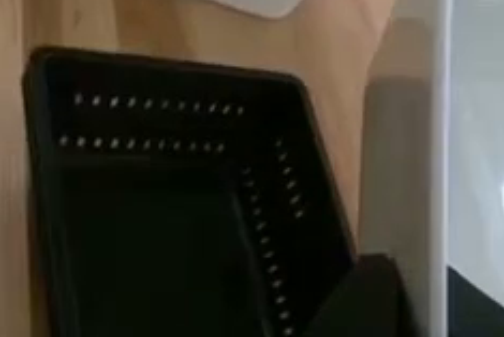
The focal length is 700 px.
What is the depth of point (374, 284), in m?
0.091
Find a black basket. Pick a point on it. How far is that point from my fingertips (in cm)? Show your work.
Where the fingertips would meet: pixel (401, 282), depth ≈ 10.9 cm
Black basket: pixel (196, 256), depth ≈ 29.6 cm
Ahead = object depth - fingertip depth = 29.6 - 10.9 = 18.7 cm
Right of the fingertips ≈ -6.9 cm
Down from the fingertips ≈ 2.1 cm
Distance = √(ahead² + right² + down²) = √(18.7² + (-6.9)² + 2.1²) = 20.0 cm
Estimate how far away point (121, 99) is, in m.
0.271
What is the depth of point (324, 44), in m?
0.434
